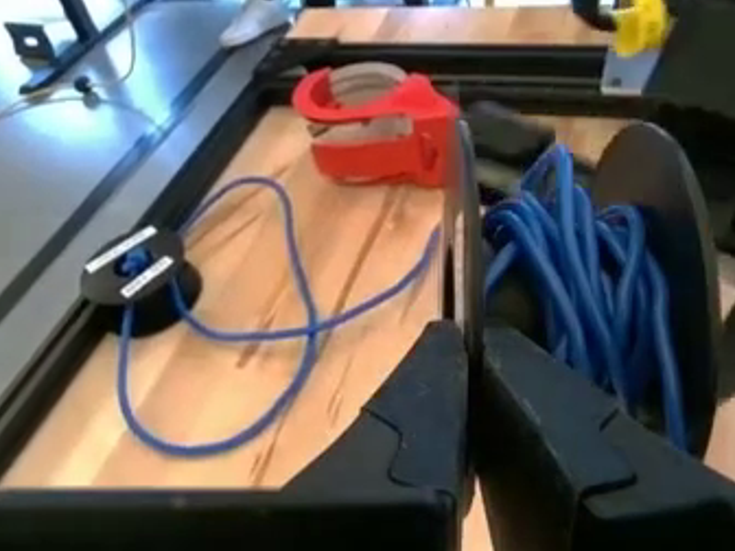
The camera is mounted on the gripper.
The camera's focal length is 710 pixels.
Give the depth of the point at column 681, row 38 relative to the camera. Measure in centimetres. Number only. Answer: 20
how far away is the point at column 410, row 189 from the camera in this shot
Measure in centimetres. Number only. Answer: 51
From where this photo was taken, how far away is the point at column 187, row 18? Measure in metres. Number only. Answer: 3.13
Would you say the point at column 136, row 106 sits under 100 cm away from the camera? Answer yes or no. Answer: No
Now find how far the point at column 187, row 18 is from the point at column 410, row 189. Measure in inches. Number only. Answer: 116
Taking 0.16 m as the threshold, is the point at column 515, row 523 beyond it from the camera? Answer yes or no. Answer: No
